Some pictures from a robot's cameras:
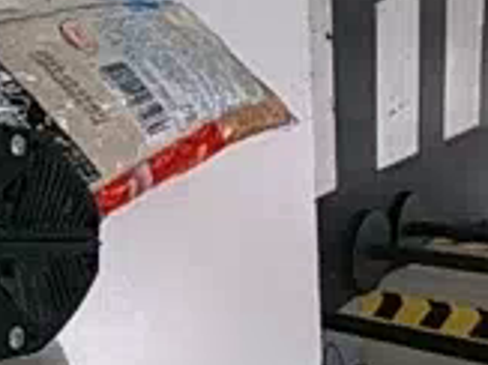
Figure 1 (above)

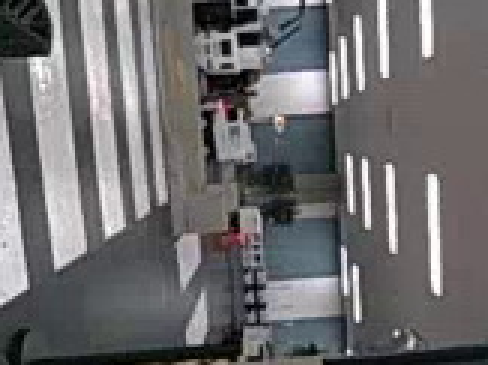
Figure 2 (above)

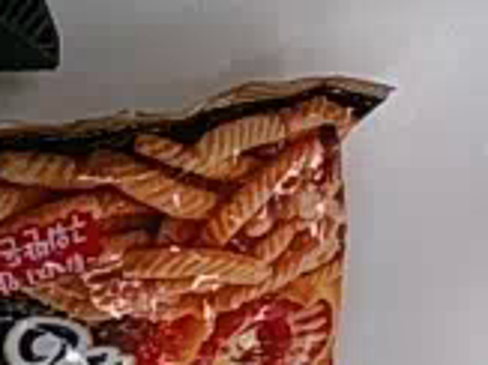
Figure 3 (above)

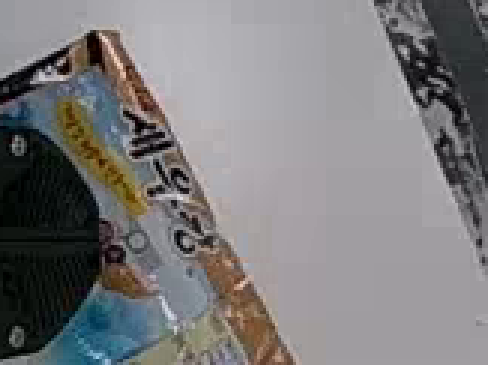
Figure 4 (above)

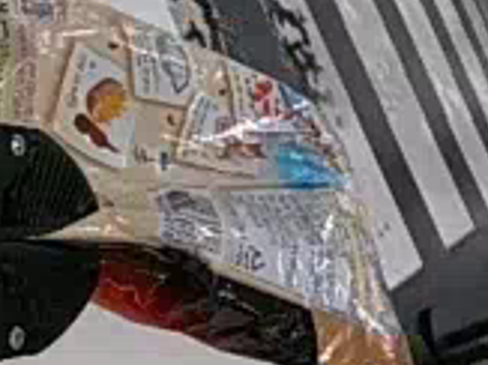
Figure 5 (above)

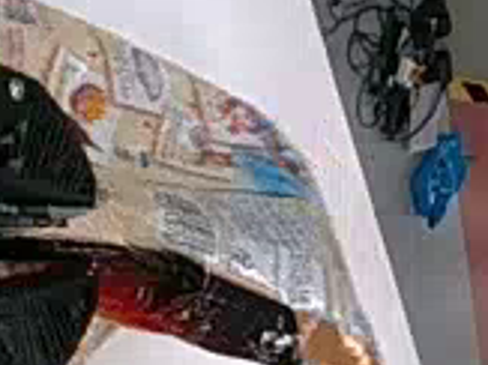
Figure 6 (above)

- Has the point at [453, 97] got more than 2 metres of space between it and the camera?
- Yes.
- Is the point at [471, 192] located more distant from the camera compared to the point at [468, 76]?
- Yes.
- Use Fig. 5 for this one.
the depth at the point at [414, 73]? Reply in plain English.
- Relative to the camera, the point at [414, 73] sits at a depth of 3.64 metres.
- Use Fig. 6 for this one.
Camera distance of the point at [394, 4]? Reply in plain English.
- From the lens, the point at [394, 4] is about 2.03 metres away.
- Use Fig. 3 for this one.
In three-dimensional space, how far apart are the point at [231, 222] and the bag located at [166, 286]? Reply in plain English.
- A string stretched from the point at [231, 222] to the bag located at [166, 286] would measure 0.03 metres.
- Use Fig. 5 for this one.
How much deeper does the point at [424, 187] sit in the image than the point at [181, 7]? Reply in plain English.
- Subtracting the depth of the point at [181, 7] from that of the point at [424, 187] gives 1.01 metres.
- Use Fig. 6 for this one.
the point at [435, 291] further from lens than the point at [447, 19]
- Yes.
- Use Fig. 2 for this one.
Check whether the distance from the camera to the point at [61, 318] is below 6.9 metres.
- Yes.
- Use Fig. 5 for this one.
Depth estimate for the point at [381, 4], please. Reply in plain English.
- The point at [381, 4] lies at roughly 3.67 metres from the camera.
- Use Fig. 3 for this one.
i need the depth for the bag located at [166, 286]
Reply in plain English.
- The bag located at [166, 286] sits 0.20 metres from the camera.
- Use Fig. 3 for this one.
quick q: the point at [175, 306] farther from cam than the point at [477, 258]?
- No.
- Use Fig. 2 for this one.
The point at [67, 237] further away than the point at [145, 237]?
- No.
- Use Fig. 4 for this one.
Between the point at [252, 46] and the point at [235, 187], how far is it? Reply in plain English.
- The point at [252, 46] lies at a distance from the point at [235, 187] of about 0.11 metres.
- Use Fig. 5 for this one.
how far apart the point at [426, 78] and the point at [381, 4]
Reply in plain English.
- A straight line from the point at [426, 78] to the point at [381, 4] would be 0.50 metres long.
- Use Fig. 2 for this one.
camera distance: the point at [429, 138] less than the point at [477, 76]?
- No.
